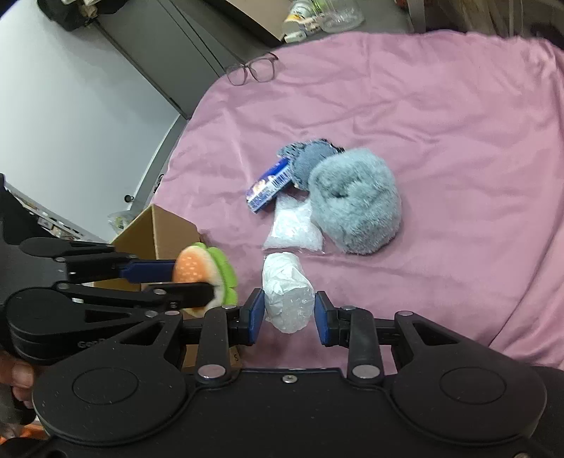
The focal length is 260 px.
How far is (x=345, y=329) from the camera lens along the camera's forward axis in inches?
3.69

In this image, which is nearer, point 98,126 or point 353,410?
point 353,410

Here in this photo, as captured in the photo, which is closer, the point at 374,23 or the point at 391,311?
the point at 391,311

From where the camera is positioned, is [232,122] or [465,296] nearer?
[465,296]

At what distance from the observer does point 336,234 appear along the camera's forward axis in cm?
22.0

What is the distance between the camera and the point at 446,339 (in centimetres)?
6.9

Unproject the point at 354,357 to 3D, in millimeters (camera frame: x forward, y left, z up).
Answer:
(64, -17, -34)

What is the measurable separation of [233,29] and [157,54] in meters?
0.837

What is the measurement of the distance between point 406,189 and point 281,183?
0.137m

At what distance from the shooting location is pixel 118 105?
110.2 centimetres

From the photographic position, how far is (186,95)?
133.4 centimetres

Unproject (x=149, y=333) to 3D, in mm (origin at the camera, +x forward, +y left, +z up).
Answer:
(76, 48, -35)

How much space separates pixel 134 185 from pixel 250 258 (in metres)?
1.317

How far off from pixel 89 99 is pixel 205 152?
1.155 meters

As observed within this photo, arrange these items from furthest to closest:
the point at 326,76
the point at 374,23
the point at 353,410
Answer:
the point at 374,23
the point at 326,76
the point at 353,410

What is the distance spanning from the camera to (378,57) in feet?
1.118

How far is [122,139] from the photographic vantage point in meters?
1.170

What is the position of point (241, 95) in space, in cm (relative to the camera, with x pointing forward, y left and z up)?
(45.9, 9.4, 26.6)

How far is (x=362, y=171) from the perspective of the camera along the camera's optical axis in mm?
207

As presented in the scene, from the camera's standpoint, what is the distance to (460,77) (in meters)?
0.266

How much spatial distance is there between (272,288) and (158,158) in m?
1.544

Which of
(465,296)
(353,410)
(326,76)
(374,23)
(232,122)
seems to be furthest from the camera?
(374,23)
